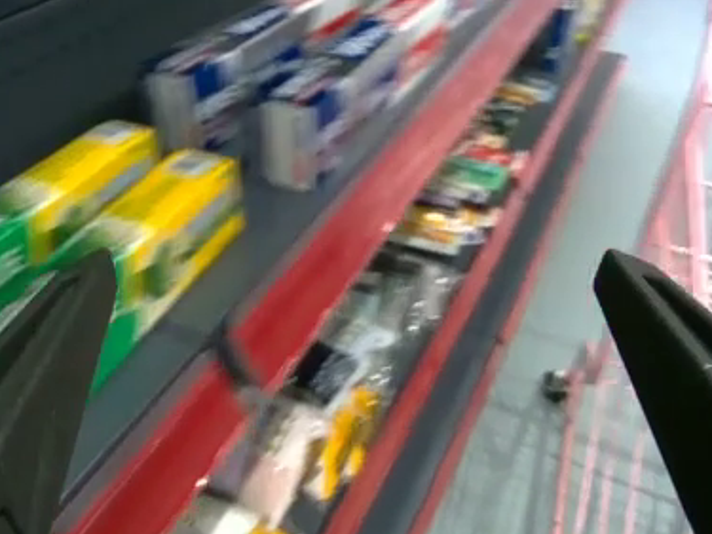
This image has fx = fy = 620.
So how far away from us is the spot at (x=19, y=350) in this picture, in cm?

Depth: 9.4 centimeters.

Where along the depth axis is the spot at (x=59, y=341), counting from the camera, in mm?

The spot at (x=59, y=341) sits about 96 millimeters away.

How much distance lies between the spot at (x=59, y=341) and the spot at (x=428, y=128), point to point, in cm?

That's roughly 39.7 centimeters.

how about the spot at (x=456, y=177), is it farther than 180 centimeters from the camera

No

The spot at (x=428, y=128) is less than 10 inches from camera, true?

No

